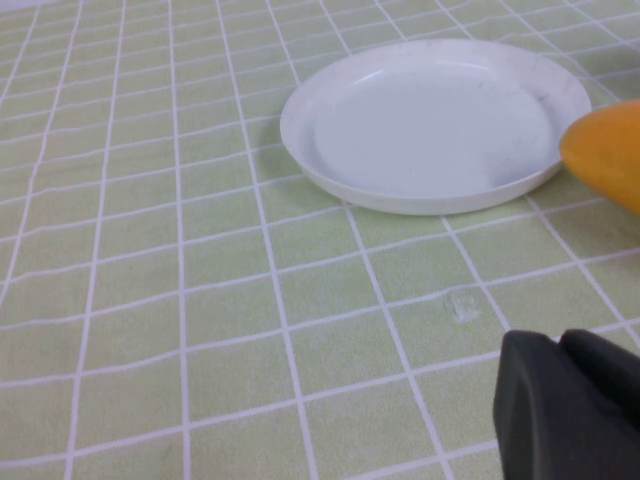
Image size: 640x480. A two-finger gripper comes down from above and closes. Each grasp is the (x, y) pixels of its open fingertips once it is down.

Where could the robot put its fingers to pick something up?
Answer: [[272, 195], [350, 166]]

